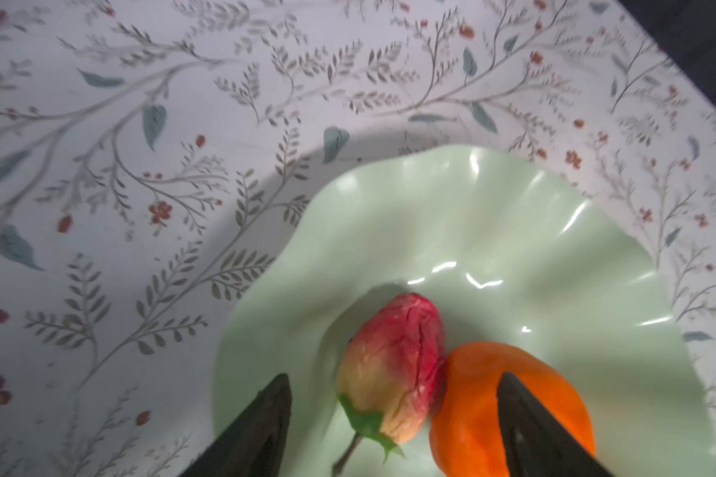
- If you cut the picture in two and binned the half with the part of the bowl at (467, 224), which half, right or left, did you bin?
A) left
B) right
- B
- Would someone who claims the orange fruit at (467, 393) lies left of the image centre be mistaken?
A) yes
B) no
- A
